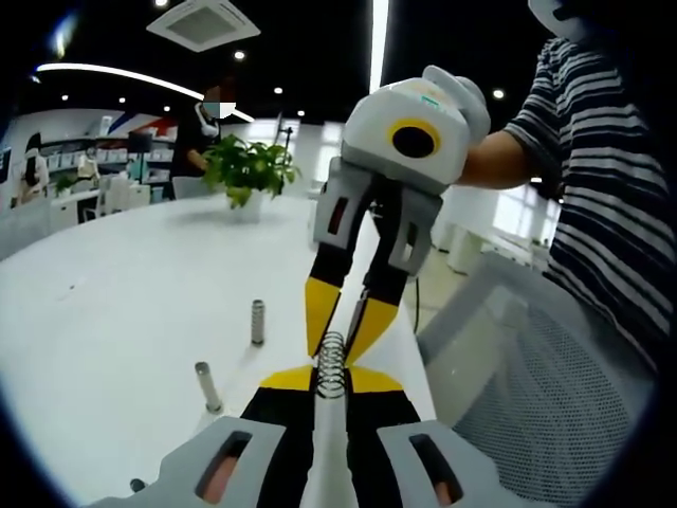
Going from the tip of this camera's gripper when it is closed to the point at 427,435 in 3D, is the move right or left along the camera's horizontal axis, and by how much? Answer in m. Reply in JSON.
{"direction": "right", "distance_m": 0.023}

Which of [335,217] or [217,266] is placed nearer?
[335,217]

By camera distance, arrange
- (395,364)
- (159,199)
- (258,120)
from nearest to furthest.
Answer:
1. (395,364)
2. (159,199)
3. (258,120)

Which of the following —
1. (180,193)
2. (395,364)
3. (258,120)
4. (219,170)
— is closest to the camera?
(395,364)

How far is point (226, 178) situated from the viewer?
679 mm

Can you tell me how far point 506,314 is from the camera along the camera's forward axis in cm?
22.1

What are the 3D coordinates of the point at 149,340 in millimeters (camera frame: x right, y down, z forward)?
(-218, 91, 184)

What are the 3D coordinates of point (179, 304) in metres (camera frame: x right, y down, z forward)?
(-0.226, 0.060, 0.265)

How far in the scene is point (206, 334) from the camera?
228 millimetres

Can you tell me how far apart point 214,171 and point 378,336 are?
2.654 feet

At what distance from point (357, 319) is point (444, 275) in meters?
3.288

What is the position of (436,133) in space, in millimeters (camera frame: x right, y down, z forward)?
(52, -66, 92)

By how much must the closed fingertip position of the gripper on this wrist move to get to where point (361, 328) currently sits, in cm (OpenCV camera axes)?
(1.2, -1.9, 1.4)

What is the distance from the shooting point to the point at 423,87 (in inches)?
3.46

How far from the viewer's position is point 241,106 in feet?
12.327

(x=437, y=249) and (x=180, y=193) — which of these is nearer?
(x=180, y=193)

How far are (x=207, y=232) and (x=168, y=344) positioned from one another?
0.494 m

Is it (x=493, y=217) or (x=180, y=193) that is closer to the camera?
(x=180, y=193)

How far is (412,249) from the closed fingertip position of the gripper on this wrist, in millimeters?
85

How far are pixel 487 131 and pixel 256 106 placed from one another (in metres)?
5.322

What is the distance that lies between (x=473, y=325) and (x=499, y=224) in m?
4.242

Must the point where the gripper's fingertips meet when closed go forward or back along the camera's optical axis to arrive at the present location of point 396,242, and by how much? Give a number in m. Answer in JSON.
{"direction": "forward", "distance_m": 0.023}

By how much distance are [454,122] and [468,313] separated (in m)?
0.255

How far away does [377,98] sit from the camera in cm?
8.7

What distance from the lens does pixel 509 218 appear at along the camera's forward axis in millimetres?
3158

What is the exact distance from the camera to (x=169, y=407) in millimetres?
124

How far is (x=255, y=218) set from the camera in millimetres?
792
